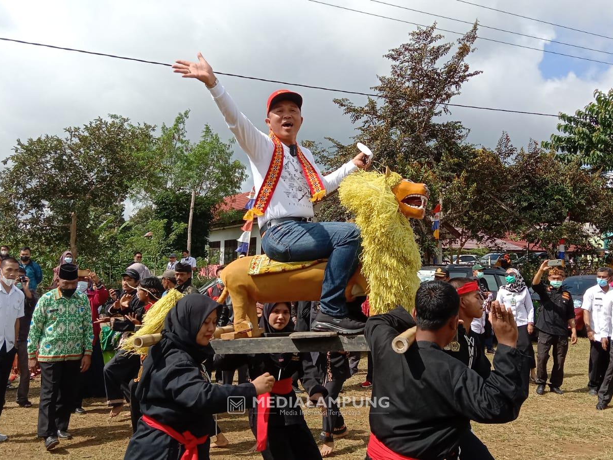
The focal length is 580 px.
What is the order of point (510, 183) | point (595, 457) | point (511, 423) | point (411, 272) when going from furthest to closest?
point (510, 183), point (511, 423), point (595, 457), point (411, 272)

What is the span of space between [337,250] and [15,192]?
13909 millimetres

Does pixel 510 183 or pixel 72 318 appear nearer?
pixel 72 318

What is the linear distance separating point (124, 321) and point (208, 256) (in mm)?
20052

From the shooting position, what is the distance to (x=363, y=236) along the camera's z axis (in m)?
3.53

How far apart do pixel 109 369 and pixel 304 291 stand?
345 cm

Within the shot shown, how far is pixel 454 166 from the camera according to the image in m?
17.2

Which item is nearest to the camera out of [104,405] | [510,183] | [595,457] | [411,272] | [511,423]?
[411,272]

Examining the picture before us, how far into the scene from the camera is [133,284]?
7575 mm

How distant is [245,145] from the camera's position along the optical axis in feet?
12.6

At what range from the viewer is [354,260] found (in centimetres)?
358

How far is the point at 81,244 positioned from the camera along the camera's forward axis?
53.3 ft

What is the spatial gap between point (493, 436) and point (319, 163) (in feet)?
40.4

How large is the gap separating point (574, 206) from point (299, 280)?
662 inches

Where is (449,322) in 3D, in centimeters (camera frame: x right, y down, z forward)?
(72, 47, 293)

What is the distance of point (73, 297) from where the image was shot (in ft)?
22.3

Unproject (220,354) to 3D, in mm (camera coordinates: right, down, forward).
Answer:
(-591, 854, 3981)

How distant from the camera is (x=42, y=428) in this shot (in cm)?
641

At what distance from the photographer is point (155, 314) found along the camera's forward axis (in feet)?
13.4

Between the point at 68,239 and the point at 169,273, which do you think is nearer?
the point at 169,273

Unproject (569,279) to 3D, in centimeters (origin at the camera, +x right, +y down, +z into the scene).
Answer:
(689, 129, 1513)

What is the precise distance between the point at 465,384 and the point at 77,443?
549 centimetres

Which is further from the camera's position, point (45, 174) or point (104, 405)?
point (45, 174)
